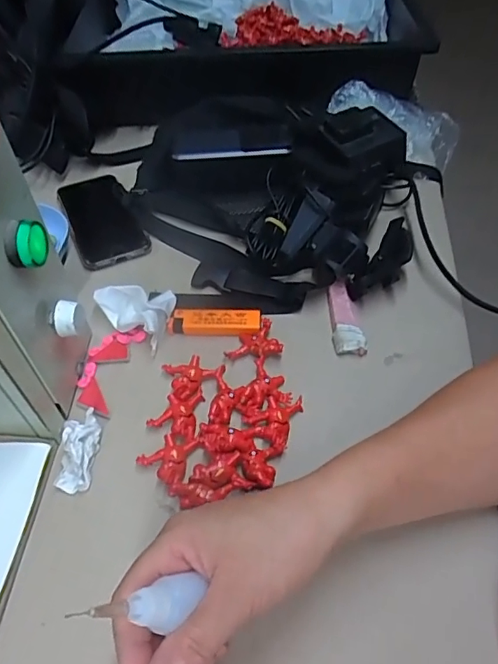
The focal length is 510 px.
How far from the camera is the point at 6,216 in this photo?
0.305 metres

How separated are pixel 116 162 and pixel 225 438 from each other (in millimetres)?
406

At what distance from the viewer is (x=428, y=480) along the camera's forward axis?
0.293 metres

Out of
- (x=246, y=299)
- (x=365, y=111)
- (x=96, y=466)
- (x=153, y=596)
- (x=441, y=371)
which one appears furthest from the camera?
(x=365, y=111)

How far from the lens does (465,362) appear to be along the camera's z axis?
42.1cm

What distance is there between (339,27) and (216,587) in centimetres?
78.6

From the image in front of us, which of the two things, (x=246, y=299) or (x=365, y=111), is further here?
(x=365, y=111)

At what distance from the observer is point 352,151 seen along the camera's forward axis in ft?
1.725

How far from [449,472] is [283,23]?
0.722 metres

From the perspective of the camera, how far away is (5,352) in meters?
0.308

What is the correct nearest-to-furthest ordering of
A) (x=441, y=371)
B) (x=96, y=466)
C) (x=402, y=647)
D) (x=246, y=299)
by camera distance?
(x=402, y=647)
(x=96, y=466)
(x=441, y=371)
(x=246, y=299)

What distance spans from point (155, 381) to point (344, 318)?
0.169 m

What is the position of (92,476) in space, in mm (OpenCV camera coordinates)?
(-112, 103, 364)

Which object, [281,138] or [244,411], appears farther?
[281,138]

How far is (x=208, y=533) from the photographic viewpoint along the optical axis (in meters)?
0.252

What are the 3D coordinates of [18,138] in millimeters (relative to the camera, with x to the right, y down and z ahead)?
(-265, -222, 592)

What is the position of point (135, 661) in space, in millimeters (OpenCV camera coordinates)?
(-51, 150, 230)

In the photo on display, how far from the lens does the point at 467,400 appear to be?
33.8 centimetres

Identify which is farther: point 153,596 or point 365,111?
point 365,111

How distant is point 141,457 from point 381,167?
38.9cm

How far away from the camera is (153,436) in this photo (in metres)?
0.381

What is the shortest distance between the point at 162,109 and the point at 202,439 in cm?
48.6

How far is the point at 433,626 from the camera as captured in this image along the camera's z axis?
1.006 ft
